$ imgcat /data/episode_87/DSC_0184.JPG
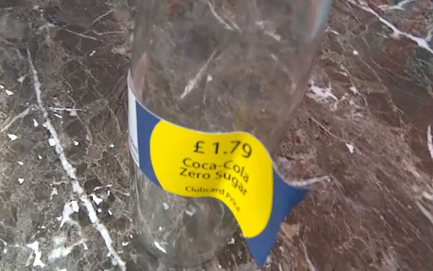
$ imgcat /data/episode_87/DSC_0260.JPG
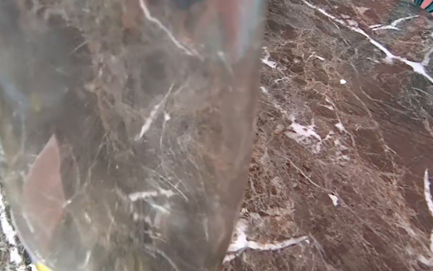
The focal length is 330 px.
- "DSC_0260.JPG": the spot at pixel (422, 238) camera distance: 26.8 cm.
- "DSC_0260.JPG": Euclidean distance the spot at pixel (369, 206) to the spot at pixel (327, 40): 19.5 cm.
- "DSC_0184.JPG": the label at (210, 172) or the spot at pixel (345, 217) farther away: The spot at pixel (345, 217).
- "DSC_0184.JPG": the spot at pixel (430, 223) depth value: 28.9 cm.
